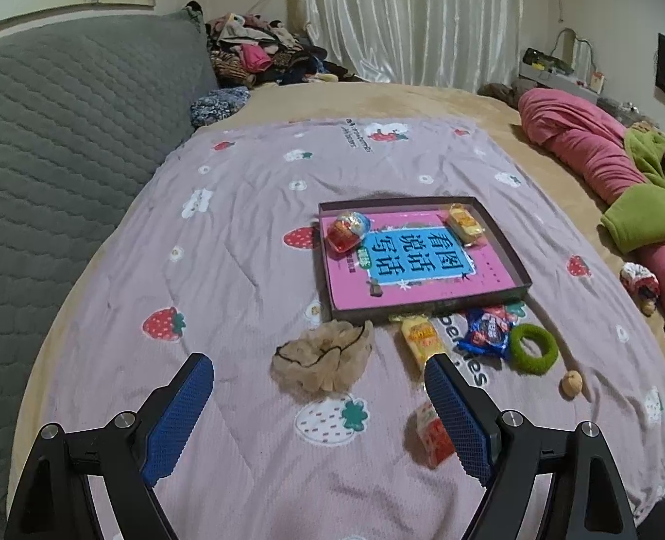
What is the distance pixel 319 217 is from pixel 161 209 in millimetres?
338

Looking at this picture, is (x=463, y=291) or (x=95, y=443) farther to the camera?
(x=463, y=291)

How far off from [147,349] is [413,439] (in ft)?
1.100

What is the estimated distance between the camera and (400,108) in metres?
1.036

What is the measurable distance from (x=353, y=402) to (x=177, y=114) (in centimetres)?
111.9

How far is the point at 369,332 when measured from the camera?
304mm

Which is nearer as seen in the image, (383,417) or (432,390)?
(432,390)

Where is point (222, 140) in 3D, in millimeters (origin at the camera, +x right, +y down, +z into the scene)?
(-323, -387, 793)

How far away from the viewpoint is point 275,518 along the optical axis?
204 mm

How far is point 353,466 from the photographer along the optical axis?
0.806ft

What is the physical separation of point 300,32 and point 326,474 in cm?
268.1

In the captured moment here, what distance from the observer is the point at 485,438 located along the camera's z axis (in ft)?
0.214

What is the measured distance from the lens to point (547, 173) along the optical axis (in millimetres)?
688

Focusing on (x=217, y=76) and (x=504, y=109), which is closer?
(x=504, y=109)

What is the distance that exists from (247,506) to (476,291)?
1.297 feet

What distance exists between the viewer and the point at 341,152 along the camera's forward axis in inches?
27.22

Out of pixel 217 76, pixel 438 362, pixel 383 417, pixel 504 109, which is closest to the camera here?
pixel 438 362

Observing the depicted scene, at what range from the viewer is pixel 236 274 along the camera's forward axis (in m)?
0.429

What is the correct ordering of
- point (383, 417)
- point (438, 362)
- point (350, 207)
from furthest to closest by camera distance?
point (350, 207)
point (383, 417)
point (438, 362)

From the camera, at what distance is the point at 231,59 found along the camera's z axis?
133.9 centimetres

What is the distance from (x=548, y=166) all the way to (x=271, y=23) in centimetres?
222.2

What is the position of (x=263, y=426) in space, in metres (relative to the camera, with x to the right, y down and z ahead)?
(-0.071, 0.161, 0.274)

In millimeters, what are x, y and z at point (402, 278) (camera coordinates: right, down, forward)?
(101, 11, 426)
